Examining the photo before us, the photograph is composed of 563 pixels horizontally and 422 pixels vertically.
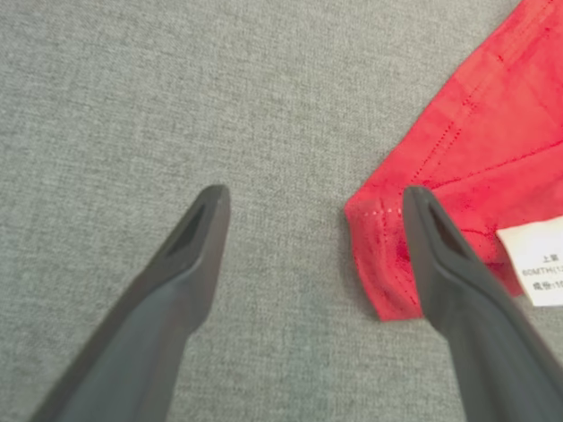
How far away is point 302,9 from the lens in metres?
0.186

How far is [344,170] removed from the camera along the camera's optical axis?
0.525ft

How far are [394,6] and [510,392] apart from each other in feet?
0.637

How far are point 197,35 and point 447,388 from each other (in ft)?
0.508

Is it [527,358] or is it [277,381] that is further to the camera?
[277,381]

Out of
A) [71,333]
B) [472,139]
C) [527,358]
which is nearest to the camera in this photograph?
[527,358]

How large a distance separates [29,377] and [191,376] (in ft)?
0.133

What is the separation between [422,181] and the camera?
162 mm

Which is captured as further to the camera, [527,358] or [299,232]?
[299,232]

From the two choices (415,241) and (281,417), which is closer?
(415,241)

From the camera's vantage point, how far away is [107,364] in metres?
0.066

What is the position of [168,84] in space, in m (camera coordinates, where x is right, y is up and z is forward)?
(-0.040, 0.045, 0.152)

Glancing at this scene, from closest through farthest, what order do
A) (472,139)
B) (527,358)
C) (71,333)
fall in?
(527,358) → (71,333) → (472,139)

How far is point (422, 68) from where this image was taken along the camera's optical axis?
7.62 inches

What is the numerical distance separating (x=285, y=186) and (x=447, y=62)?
0.370 ft

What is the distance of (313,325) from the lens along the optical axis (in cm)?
13.9

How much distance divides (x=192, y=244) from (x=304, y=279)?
0.063m

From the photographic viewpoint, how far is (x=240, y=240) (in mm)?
140

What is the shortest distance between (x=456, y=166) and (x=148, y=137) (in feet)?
0.392

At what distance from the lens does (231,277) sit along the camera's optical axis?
136mm

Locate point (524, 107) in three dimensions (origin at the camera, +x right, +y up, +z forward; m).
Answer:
(0.115, 0.049, 0.197)

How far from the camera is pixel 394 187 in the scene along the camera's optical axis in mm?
157

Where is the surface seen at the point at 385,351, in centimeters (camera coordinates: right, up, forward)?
(3.4, -4.5, 14.3)
